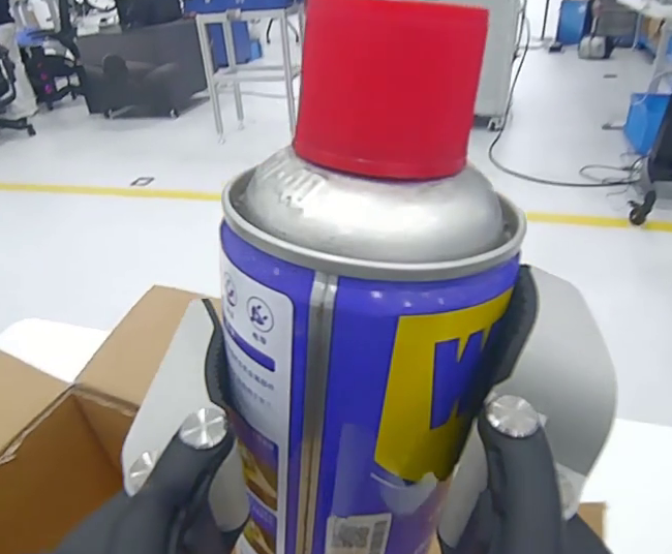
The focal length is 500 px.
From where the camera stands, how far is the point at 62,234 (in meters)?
2.383

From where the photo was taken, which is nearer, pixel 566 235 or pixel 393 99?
pixel 393 99

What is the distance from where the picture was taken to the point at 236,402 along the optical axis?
10.7cm

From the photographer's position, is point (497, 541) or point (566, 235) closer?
point (497, 541)

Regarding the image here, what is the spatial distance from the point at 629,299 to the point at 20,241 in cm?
264.6

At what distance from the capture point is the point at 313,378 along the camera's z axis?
0.297 feet

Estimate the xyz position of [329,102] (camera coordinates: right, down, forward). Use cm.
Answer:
(-0.2, -2.9, 8.4)

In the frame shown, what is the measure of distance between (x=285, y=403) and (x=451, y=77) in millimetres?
66

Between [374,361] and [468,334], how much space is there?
18 mm

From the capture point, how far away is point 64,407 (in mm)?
395

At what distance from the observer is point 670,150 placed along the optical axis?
219.7cm

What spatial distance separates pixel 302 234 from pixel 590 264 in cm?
209.4

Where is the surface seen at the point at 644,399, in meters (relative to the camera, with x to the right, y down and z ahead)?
(0.865, 0.342, 1.345)

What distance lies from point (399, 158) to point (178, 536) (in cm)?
7.2

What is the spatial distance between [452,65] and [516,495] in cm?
6.8

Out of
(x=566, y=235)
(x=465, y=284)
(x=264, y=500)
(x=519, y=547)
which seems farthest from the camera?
(x=566, y=235)

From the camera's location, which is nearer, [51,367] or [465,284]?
[465,284]

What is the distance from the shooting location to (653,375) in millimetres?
1418

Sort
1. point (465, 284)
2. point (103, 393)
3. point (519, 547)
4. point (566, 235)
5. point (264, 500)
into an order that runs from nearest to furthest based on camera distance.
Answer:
point (519, 547) < point (465, 284) < point (264, 500) < point (103, 393) < point (566, 235)

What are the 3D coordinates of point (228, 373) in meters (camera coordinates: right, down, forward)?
(-0.025, 0.021, 0.109)

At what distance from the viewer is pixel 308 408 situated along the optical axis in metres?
0.093

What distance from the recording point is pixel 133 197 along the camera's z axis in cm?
270.0

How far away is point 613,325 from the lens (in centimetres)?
161.8
